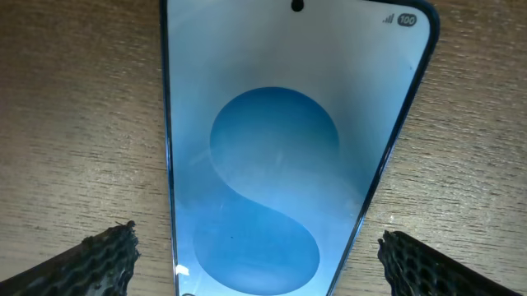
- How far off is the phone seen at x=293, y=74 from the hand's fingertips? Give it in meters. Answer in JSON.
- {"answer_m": 0.060}
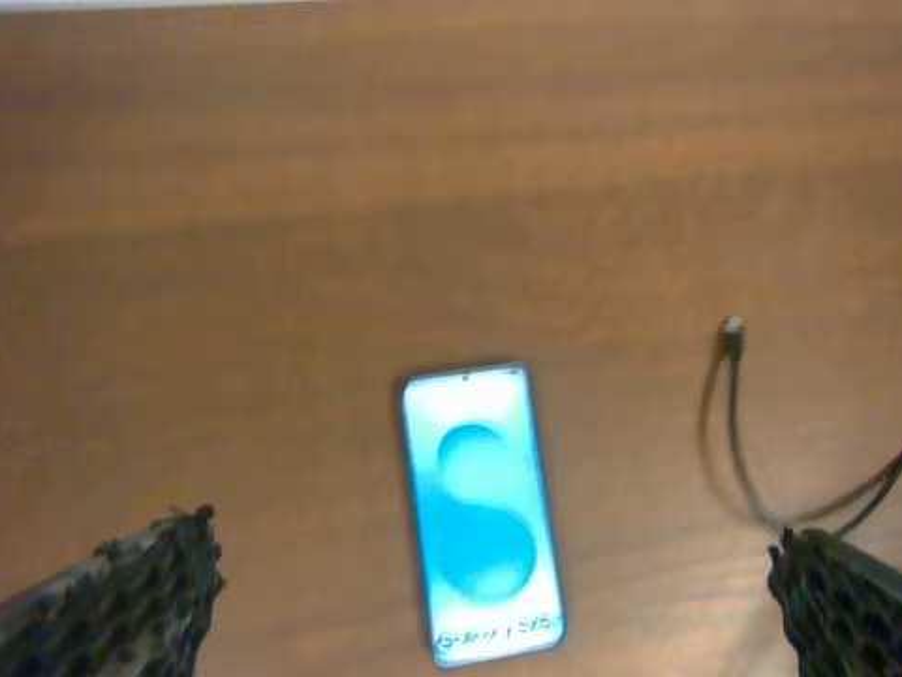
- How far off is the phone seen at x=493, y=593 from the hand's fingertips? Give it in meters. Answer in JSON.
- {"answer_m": 0.272}
